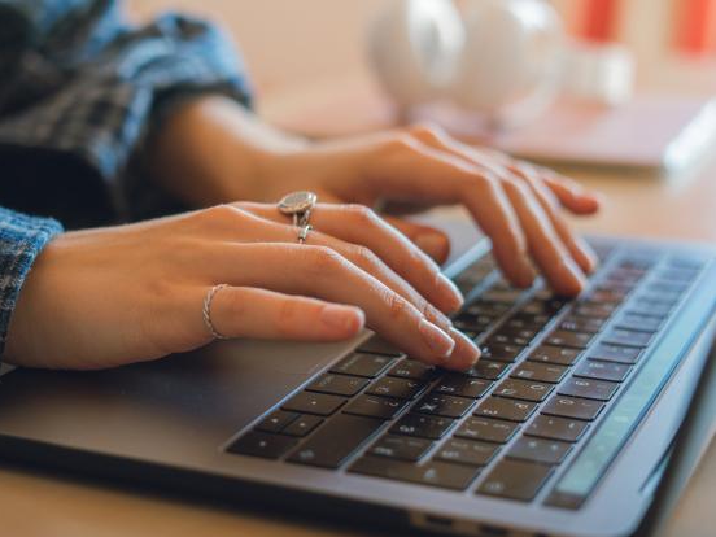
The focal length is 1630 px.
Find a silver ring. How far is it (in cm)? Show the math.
Position in the image: (209, 311)
Opposite edges: (212, 287), (213, 337)
Size in the image = √((213 - 212)² + (337 - 287)²) = 50 px
Real size ≈ 1.7 cm
Depth = focal length × real size / size in the image = 1630 × 1.7 / 50 = 55.4 cm
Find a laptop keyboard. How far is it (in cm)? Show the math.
Position in the image: (489, 398)
Opposite edges: (236, 453), (699, 270)
Size in the image = √((699 - 236)² + (453 - 270)²) = 498 px
Real size ≈ 16.6 cm
Depth = focal length × real size / size in the image = 1630 × 16.6 / 498 = 54.3 cm
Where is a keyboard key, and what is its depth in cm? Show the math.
Position in the image: (418, 472)
Opposite edges: (352, 466), (474, 477)
Size in the image = √((474 - 352)² + (477 - 466)²) = 122 px
Real size ≈ 3.7 cm
Depth = focal length × real size / size in the image = 1630 × 3.7 / 122 = 49.4 cm
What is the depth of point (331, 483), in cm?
48.4
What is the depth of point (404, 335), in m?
0.552
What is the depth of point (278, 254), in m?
0.557
